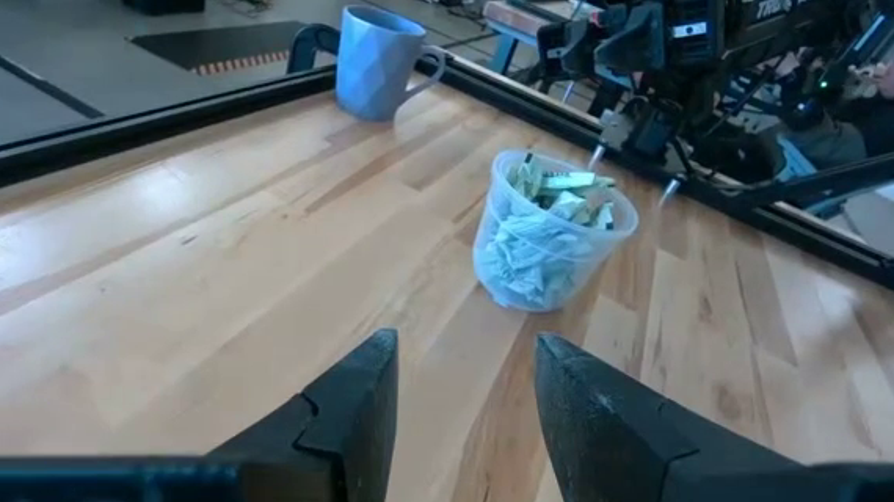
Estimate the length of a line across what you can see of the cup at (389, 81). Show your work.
Actual size ≈ 12.0 cm
Opposite edges: (385, 120), (396, 16)
Apparent size = √((396 - 385)² + (120 - 16)²) = 105 px
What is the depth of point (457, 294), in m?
0.36
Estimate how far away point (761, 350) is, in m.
0.42
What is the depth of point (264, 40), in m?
3.24
